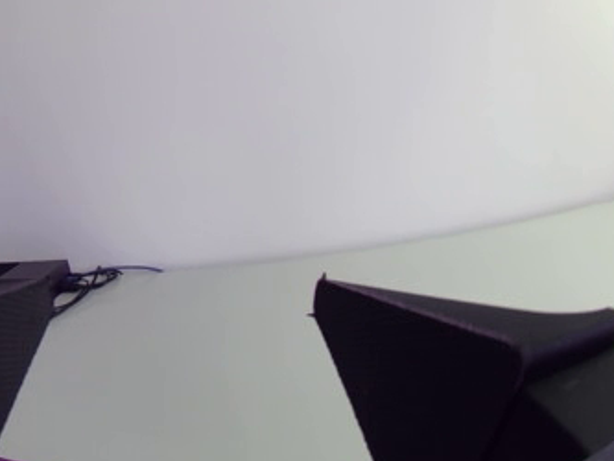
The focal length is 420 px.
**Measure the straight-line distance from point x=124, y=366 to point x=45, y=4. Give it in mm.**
726

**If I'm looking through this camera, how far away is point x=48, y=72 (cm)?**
69.3

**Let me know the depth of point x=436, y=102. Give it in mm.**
782

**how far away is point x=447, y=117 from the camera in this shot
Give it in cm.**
79.2

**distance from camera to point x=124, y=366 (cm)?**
51.5

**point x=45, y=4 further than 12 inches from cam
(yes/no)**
yes

